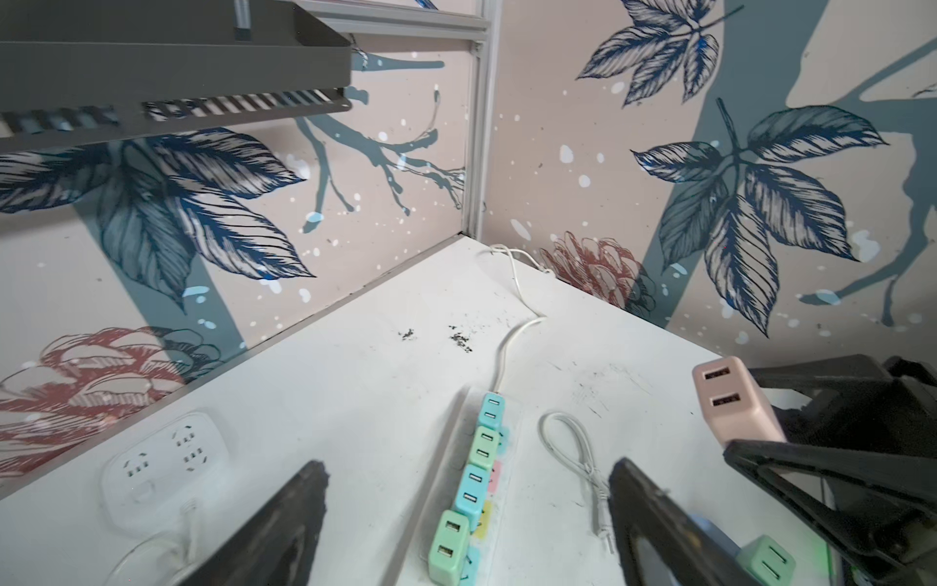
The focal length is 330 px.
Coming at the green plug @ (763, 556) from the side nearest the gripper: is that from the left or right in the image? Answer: Left.
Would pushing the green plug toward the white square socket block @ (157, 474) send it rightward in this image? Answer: No.
